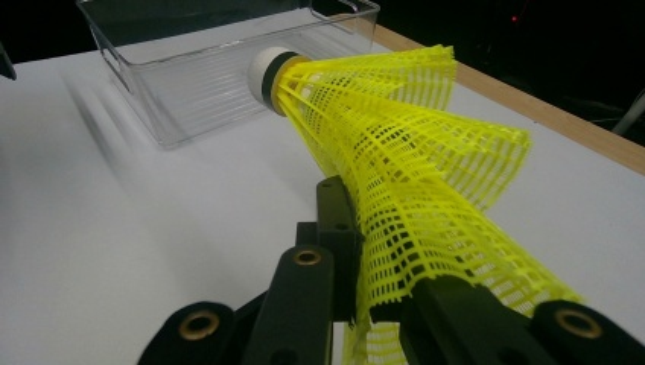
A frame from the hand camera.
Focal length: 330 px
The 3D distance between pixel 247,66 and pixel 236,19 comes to 24.2 centimeters.
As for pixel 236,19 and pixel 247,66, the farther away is pixel 236,19.
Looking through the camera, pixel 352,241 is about 7.8 centimeters away.
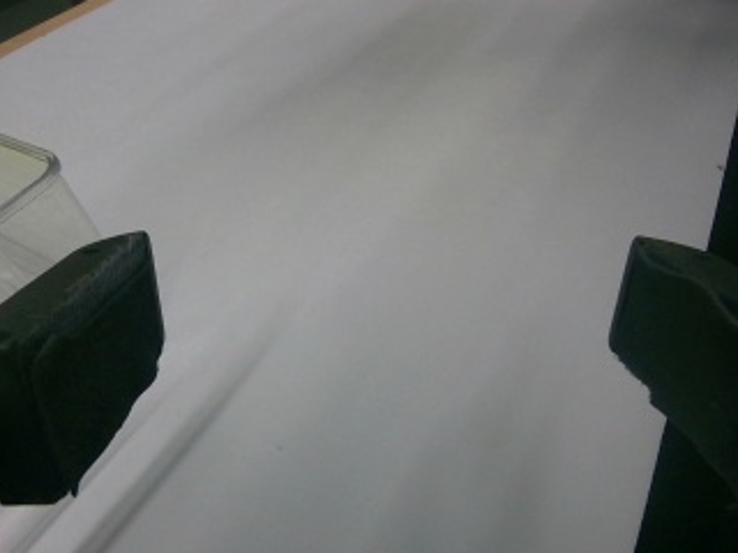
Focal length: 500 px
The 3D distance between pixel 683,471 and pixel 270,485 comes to 11.7 centimeters.
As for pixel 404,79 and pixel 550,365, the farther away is pixel 404,79.
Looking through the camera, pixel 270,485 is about 14.9 centimeters away.
